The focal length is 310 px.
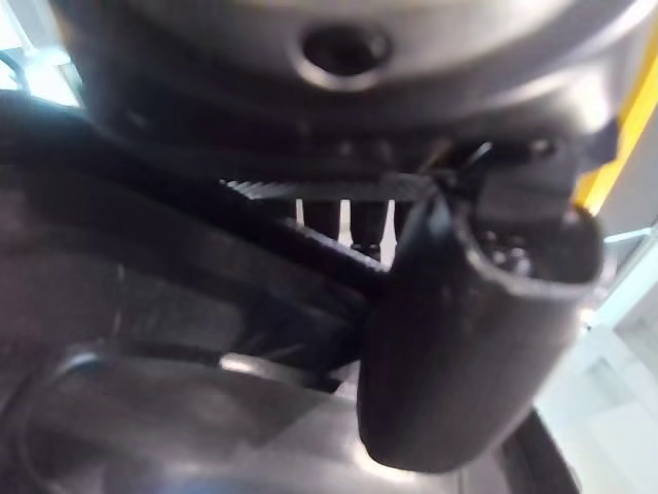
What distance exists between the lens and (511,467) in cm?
9.9

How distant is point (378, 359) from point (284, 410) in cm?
4.3

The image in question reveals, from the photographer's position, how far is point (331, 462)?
9.4cm

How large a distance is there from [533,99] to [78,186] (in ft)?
0.324

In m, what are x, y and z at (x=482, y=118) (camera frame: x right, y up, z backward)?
(0.021, 0.022, -0.047)

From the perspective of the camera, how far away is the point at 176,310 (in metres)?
0.084

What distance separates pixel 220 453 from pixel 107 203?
75mm

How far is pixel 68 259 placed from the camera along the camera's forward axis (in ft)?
0.255

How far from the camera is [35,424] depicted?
72 mm

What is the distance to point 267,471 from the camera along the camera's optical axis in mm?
91

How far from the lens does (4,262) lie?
0.071 meters

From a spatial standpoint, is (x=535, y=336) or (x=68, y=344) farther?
(x=68, y=344)

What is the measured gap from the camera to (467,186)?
0.053 m

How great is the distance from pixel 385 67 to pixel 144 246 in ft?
0.239

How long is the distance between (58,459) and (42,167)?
0.072 m

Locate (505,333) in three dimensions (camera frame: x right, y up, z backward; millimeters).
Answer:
(27, -12, -51)

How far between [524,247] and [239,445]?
0.093 metres

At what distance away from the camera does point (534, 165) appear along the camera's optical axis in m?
0.052

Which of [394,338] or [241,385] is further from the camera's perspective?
[241,385]

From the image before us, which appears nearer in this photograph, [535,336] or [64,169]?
[535,336]

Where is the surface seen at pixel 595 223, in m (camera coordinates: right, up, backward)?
(0.045, 0.007, -0.055)
